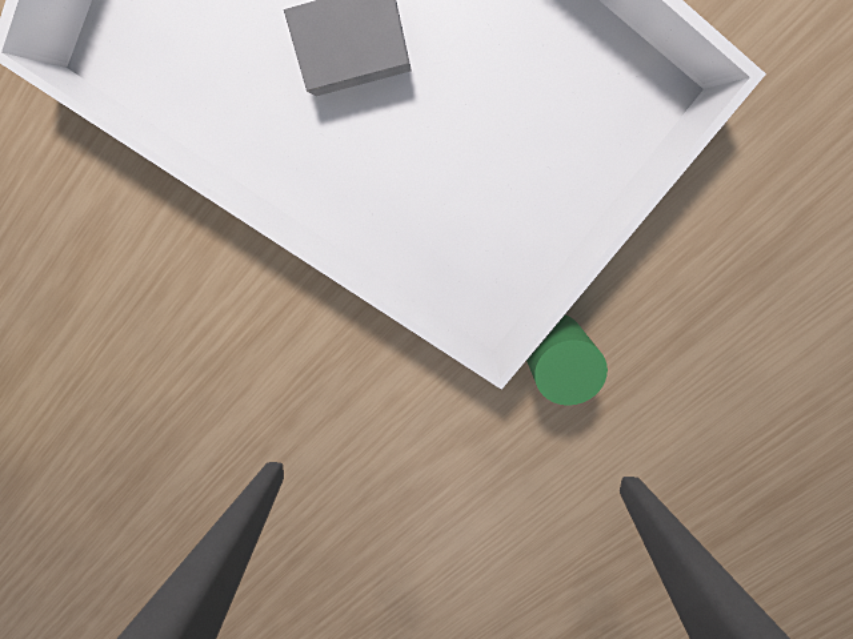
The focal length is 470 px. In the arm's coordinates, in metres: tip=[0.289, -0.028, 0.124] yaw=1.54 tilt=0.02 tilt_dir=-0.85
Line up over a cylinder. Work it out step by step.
Cylinder: pixel (568, 365)
Spot straight below the gripper: (447, 308)
Error right in the picture ≈ 0.062 m
Error up in the picture ≈ -0.014 m
Picture right, in the arm's axes = (cos(yaw), sin(yaw)) = (cos(1.54), sin(1.54)) = (0.031, 1.000)
Picture up, in the arm's axes = (-sin(yaw), cos(yaw)) = (-1.000, 0.031)
Move = error right × picture right + error up × picture up = 0.062 × (0.031, 1.000) + (-0.014) × (-1.000, 0.031) = (0.016, 0.062) m
New position = tip + move = (0.289, -0.028) + (0.016, 0.062) = (0.305, 0.034) m
Length of the move = √(0.016² + 0.062²) = 0.064 m
Lined up before the move (within 0.02 m)? 0.064 ≥ 0.02, so no
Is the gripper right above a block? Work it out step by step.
Block: pixel (347, 43)
Spot straight below the gripper: (447, 308)
Error right in the picture ≈ -0.052 m
Error up in the picture ≈ 0.132 m
Picture right, in the arm's axes = (cos(yaw), sin(yaw)) = (cos(1.54), sin(1.54)) = (0.031, 1.000)
Picture up, in the arm's axes = (-sin(yaw), cos(yaw)) = (-1.000, 0.031)
Move = error right × picture right + error up × picture up = -0.052 × (0.031, 1.000) + 0.132 × (-1.000, 0.031) = (-0.134, -0.048) m
New position = tip + move = (0.289, -0.028) + (-0.134, -0.048) = (0.155, -0.076) m
Length of the move = √((-0.134)² + (-0.048)²) = 0.142 m
Lined up (within 0.02 m)? 0.142 ≥ 0.02, so no
